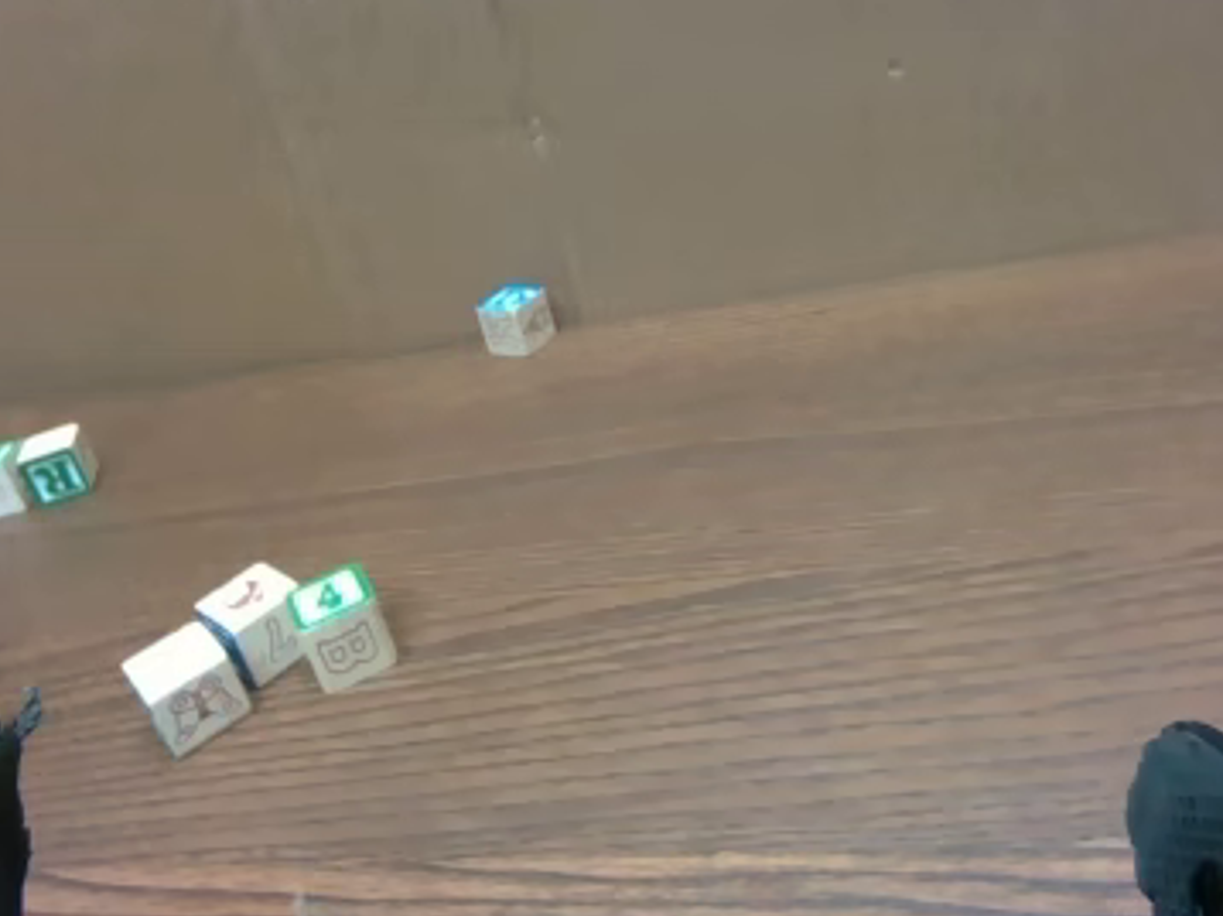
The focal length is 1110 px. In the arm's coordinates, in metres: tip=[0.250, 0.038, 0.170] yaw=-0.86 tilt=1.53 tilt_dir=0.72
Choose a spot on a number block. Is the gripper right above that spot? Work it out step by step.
Number block: at (336, 616)
Spot straight below the gripper: below the picture
Gap right in the picture: about -0.137 m
Gap up in the picture: about 0.242 m
Picture right, in the arm's axes = (cos(yaw), sin(yaw)) = (cos(-0.86), sin(-0.86)) = (0.652, -0.758)
Picture up, in the arm's axes = (-sin(yaw), cos(yaw)) = (0.758, 0.652)
Move = gap right * picture right + gap up * picture up = -0.137 * (0.652, -0.758) + 0.242 * (0.758, 0.652) = (0.094, 0.262) m
New position = tip + move = (0.250, 0.038) + (0.094, 0.262) = (0.344, 0.300) m
Length of the move = sqrt(0.094^2 + 0.262^2) = 0.278 m
Lined up (within 0.02 m)? 0.278 >= 0.02, so no
